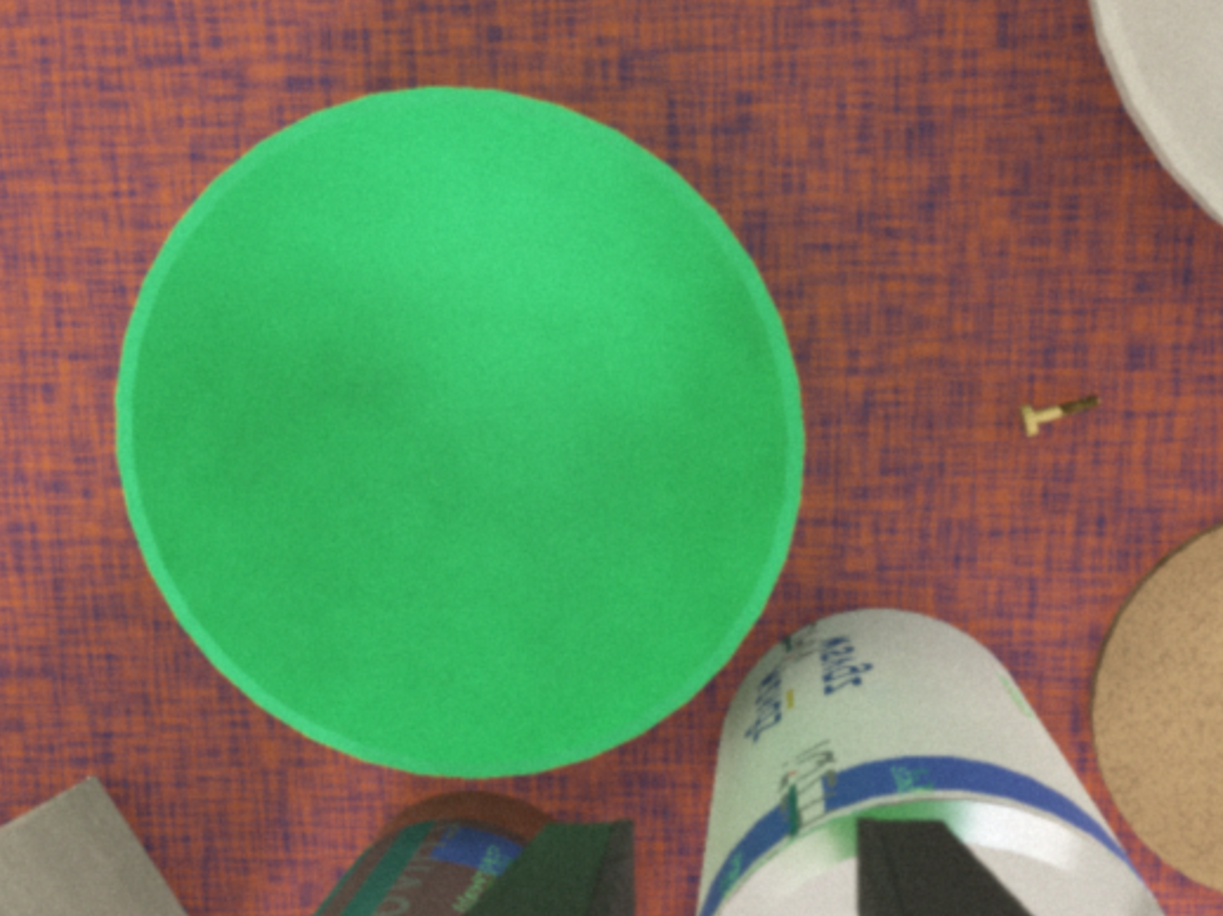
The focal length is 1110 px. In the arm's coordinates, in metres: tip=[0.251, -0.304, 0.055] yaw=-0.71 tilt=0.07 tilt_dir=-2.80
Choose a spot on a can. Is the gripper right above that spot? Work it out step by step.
Can: at (898, 754)
Where the gripper would land: (763, 563)
Offset right in the picture ≈ 0.022 m
Offset up in the picture ≈ -0.010 m
Picture right, in the arm's axes = (cos(yaw), sin(yaw)) = (cos(-0.71), sin(-0.71)) = (0.758, -0.652)
Picture up, in the arm's axes = (-sin(yaw), cos(yaw)) = (0.652, 0.758)
Move = offset right × picture right + offset up × picture up = 0.022 × (0.758, -0.652) + (-0.010) × (0.652, 0.758) = (0.010, -0.022) m
New position = tip + move = (0.251, -0.304) + (0.010, -0.022) = (0.261, -0.326) m
Distance to move = √(0.010² + (-0.022)²) = 0.024 m
Lined up (within 0.02 m)? 0.024 ≥ 0.02, so no
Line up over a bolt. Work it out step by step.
Bolt: at (1054, 411)
Where the gripper would land: (763, 563)
Offset right in the picture ≈ 0.066 m
Offset up in the picture ≈ 0.035 m
Picture right, in the arm's axes = (cos(yaw), sin(yaw)) = (cos(-0.71), sin(-0.71)) = (0.758, -0.652)
Picture up, in the arm's axes = (-sin(yaw), cos(yaw)) = (0.652, 0.758)
Move = offset right × picture right + offset up × picture up = 0.066 × (0.758, -0.652) + 0.035 × (0.652, 0.758) = (0.073, -0.017) m
New position = tip + move = (0.251, -0.304) + (0.073, -0.017) = (0.324, -0.321) m
Distance to move = √(0.073² + (-0.017)²) = 0.075 m
Lined up to begin with (within 0.02 m)? 0.075 ≥ 0.02, so no
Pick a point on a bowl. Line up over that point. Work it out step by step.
Bowl: at (459, 433)
Where the gripper would land: (763, 563)
Offset right in the picture ≈ -0.068 m
Offset up in the picture ≈ 0.032 m
Picture right, in the arm's axes = (cos(yaw), sin(yaw)) = (cos(-0.71), sin(-0.71)) = (0.758, -0.652)
Picture up, in the arm's axes = (-sin(yaw), cos(yaw)) = (0.652, 0.758)
Move = offset right × picture right + offset up × picture up = -0.068 × (0.758, -0.652) + 0.032 × (0.652, 0.758) = (-0.031, 0.069) m
New position = tip + move = (0.251, -0.304) + (-0.031, 0.069) = (0.220, -0.235) m
Distance to move = √((-0.031)² + 0.069²) = 0.076 m
Lined up to begin with (within 0.02 m)? 0.076 ≥ 0.02, so no
